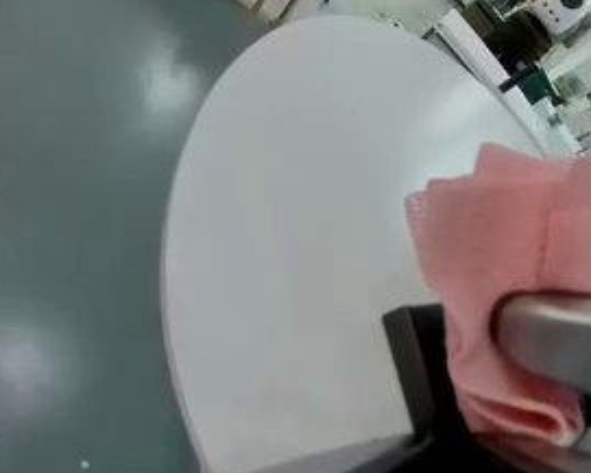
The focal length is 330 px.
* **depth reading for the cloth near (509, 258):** 9.2 centimetres
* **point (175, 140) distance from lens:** 94.0 centimetres
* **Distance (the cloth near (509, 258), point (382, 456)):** 7.6 centimetres
